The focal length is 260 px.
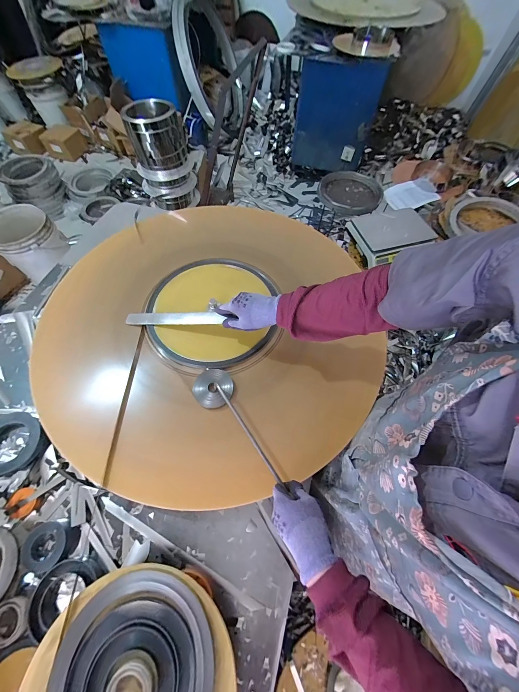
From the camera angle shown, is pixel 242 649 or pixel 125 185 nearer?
pixel 242 649

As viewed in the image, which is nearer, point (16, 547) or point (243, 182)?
point (16, 547)

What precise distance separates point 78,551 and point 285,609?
1.226ft

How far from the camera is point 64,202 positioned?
203.3cm

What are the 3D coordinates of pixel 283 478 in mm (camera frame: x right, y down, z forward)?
(43, 239, 464)

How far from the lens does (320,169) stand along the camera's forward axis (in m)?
2.40

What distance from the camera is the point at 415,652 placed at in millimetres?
257

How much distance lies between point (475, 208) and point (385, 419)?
1542 mm

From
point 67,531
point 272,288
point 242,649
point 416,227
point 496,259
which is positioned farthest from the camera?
point 416,227

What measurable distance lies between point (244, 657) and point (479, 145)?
279.4 cm

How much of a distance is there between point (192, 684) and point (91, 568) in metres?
0.23

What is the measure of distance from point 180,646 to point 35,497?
1.199ft

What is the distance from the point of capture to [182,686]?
35.2 centimetres

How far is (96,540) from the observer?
467mm

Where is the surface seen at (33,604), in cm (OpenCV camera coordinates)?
(-37.4, 42.8, 42.4)

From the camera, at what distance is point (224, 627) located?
15.03 inches

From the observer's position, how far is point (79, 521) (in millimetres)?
481

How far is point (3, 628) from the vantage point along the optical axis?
0.41 m

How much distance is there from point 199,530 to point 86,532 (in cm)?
20.7

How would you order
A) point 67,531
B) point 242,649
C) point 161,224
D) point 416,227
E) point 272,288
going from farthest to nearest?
1. point 416,227
2. point 161,224
3. point 272,288
4. point 67,531
5. point 242,649

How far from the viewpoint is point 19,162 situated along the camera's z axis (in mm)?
1898

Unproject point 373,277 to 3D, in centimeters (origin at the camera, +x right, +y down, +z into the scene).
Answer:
(16.9, -10.1, 38.1)

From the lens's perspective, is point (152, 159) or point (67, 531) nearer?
point (67, 531)
